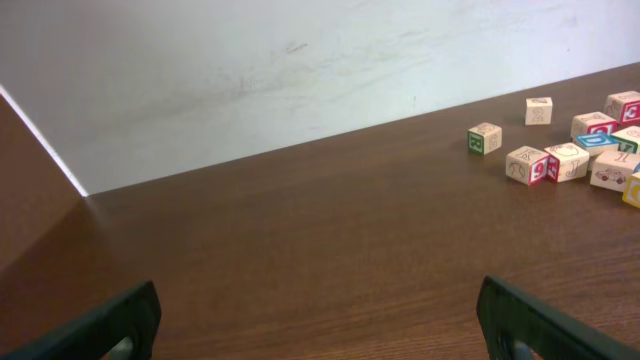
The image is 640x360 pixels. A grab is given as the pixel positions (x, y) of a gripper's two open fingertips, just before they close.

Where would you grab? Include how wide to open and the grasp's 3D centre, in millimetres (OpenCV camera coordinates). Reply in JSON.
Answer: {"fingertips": [[460, 143], [509, 140]], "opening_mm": 62, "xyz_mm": [224, -53, 442]}

